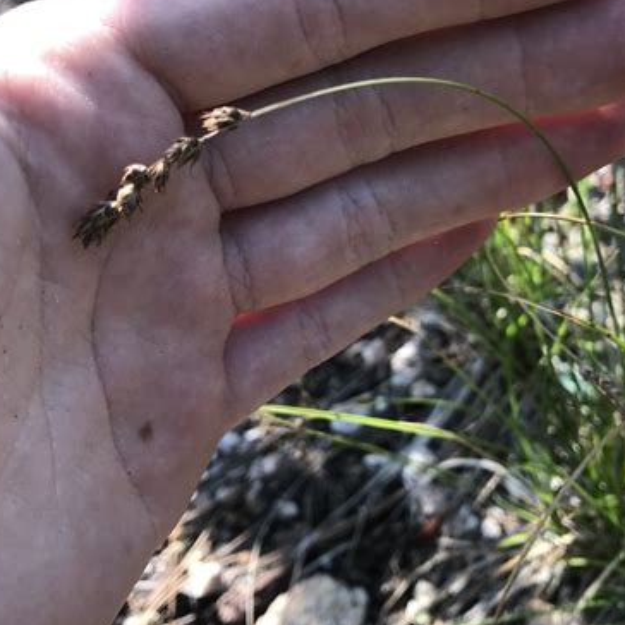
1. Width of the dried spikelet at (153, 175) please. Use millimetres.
5 millimeters
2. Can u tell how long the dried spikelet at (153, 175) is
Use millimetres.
30 millimeters
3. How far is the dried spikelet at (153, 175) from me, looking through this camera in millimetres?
250 millimeters
